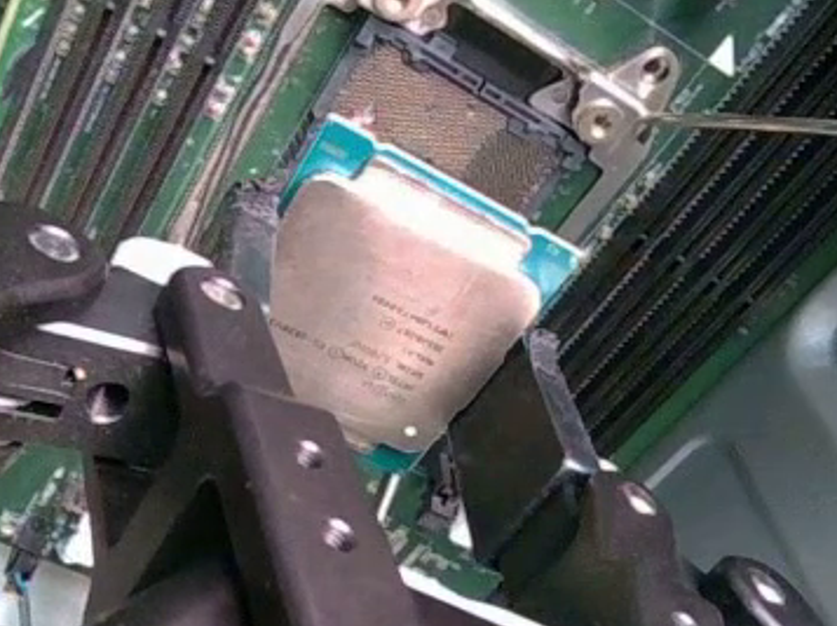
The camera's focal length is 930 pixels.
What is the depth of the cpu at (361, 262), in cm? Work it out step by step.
Real span: about 4.4 cm
Opposite edges: (282, 198), (493, 369)
Span in the image = sqrt((493 - 282)^2 + (369 - 198)^2) = 272 px
Distance = focal length * real span / span in the image = 930 * 4.4 / 272 = 15.0 cm
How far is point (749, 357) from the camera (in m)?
0.21
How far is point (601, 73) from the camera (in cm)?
17.7
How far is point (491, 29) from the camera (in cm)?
17.3
